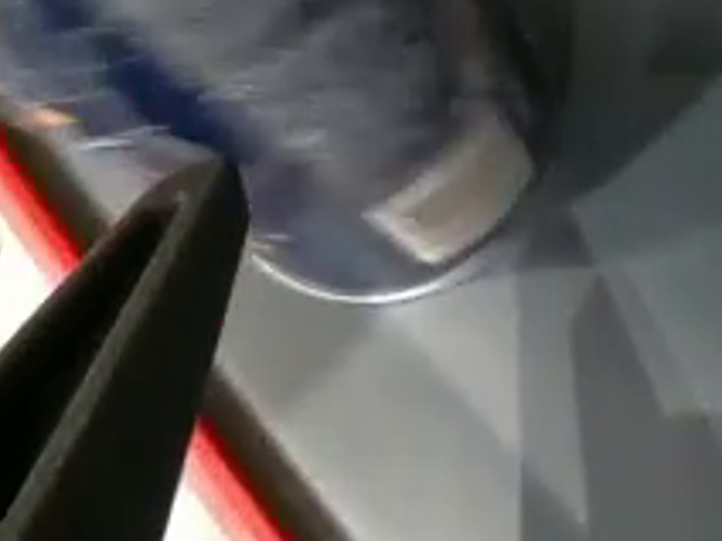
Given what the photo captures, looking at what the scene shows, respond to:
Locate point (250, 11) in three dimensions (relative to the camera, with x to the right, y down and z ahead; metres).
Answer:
(-0.012, -0.029, 0.127)

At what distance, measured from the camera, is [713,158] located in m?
0.21

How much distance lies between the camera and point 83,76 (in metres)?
0.13

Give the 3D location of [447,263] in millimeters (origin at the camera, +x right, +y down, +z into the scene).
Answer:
(17, -1, 216)

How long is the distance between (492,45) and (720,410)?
0.08 metres

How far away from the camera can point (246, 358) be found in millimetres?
234

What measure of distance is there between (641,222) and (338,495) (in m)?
0.08

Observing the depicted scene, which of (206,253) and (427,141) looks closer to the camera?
(206,253)

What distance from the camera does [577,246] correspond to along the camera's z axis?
21.9 centimetres

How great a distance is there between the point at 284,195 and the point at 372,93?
0.02 metres

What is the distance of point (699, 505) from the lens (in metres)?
0.20

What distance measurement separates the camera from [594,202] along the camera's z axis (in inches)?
8.69

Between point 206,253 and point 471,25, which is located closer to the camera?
point 206,253

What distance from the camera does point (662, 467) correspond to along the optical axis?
0.664 feet

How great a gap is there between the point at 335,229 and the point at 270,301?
5.6 centimetres

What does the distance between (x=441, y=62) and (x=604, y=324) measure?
0.244ft

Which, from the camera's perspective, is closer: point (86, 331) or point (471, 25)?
point (86, 331)

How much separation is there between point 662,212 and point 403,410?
0.06 m

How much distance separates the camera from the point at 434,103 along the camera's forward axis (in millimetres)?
165

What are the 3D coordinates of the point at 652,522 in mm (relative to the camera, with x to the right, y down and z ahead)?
(54, 47, 201)

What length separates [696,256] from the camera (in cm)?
21.1
